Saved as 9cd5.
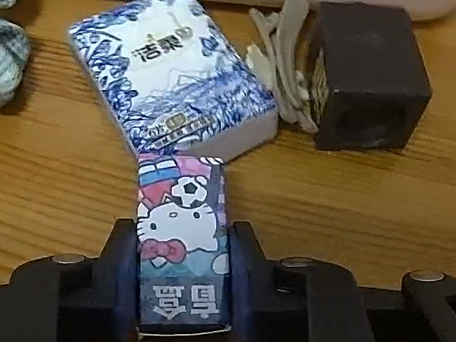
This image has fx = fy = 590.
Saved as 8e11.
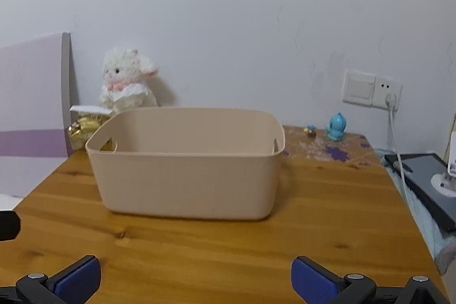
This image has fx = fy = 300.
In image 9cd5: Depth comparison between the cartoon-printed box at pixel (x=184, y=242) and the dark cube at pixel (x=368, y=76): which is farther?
The dark cube
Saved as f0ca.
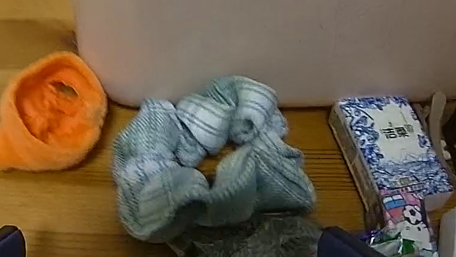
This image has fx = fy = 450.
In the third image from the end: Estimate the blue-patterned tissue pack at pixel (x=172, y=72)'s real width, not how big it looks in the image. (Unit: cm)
4.6 cm
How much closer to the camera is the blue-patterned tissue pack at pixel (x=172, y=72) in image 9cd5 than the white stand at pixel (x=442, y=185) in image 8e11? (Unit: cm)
38.4 cm
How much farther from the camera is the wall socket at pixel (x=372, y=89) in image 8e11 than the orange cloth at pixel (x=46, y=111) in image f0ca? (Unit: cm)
48.0 cm
